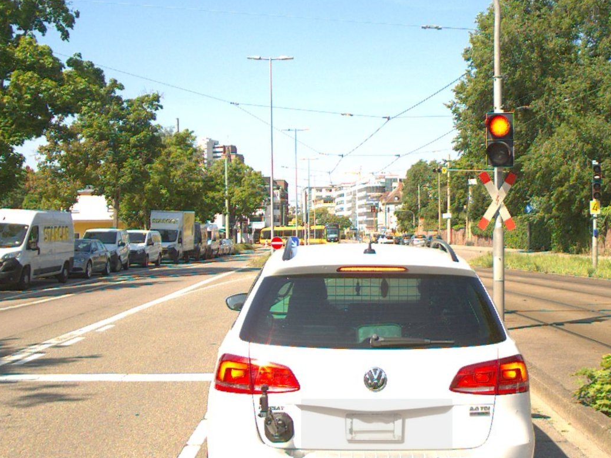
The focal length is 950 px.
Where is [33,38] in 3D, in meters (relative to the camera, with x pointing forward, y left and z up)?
(36.44, 10.28, 6.86)

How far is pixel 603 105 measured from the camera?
51606 millimetres

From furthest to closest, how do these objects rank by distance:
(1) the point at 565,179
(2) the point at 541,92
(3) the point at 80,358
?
(2) the point at 541,92, (1) the point at 565,179, (3) the point at 80,358

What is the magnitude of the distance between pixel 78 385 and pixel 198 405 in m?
1.76

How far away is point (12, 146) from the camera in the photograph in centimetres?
3389

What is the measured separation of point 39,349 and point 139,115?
4371 cm

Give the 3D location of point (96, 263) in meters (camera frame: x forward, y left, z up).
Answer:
(38.94, 8.46, -1.31)

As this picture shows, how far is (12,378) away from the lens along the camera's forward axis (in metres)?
10.2

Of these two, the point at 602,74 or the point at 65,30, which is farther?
the point at 602,74

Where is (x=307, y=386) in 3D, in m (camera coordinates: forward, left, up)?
(4.67, -0.01, -0.74)

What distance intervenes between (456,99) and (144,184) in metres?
20.3

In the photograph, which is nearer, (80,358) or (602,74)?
(80,358)

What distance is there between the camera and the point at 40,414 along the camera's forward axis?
812 cm

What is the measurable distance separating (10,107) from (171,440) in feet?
86.2

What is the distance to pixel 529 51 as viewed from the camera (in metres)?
54.7

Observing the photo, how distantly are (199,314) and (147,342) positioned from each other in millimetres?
4753

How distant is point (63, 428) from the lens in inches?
297

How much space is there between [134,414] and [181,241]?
51.5 meters

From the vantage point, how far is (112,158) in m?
54.8

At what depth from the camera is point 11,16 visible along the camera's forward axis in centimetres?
3443

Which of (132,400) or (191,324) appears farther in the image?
(191,324)

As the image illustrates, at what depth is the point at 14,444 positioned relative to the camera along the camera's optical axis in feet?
22.8

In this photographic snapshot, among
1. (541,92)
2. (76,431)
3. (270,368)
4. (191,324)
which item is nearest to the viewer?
(270,368)
